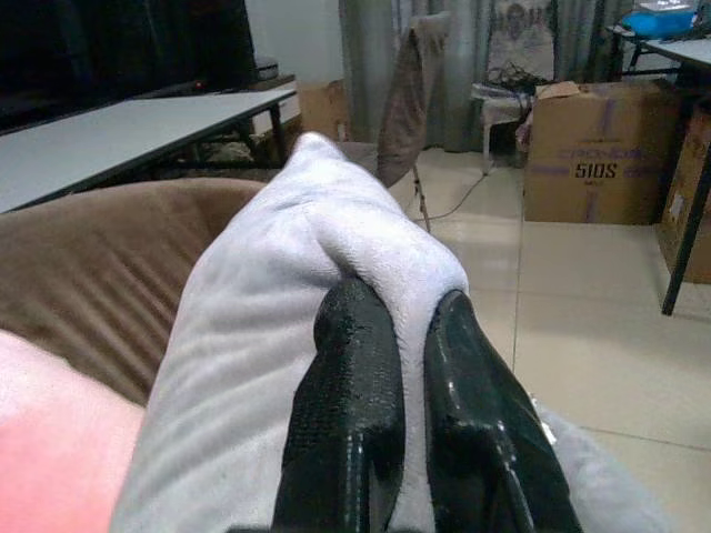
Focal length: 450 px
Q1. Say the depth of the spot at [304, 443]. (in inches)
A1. 2.4 inches

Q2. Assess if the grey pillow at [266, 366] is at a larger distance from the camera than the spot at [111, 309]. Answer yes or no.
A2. no

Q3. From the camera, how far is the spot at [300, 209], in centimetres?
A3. 13.1 centimetres

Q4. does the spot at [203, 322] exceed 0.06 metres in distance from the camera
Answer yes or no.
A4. yes

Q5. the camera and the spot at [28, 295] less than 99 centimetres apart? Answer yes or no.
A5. yes

